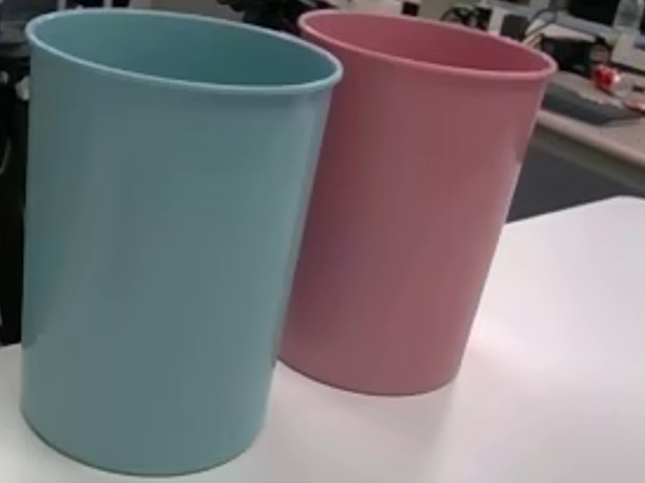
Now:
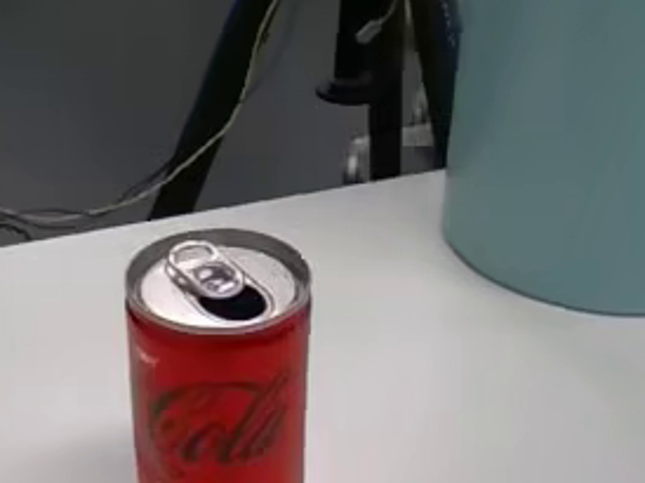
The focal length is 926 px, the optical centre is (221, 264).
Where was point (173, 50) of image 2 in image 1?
out of view
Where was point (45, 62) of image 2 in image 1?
out of view
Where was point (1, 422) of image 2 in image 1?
out of view
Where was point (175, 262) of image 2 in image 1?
out of view
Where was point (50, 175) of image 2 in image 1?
out of view
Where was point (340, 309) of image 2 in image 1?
out of view
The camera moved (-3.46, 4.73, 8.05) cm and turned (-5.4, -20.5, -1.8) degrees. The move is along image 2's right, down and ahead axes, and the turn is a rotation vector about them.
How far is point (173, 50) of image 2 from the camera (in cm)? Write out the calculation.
Same point in image 1: out of view, so can't triangulate
Depth: about 318.9 cm
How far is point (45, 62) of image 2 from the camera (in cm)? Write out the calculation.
Same point in image 1: out of view, so can't triangulate
Depth: about 309.5 cm
